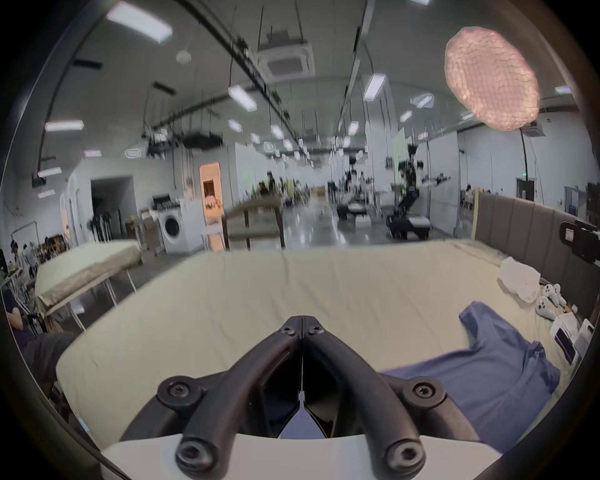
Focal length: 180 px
Input: If I drew a straight line from the spot at (x=251, y=174) to the spot at (x=388, y=140), how long would it be in centimeters?
Output: Roughly 567cm
Input: How far from the spot at (x=182, y=158) is the spot at (x=417, y=373) in centimeters?
Output: Roughly 862cm
Input: Is it the case that the spot at (x=251, y=174) is closer to the camera than the spot at (x=417, y=373)? True or false?
Output: False
Input: please estimate depth for the spot at (x=441, y=341)
In centimeters, please.
Output: Roughly 30cm
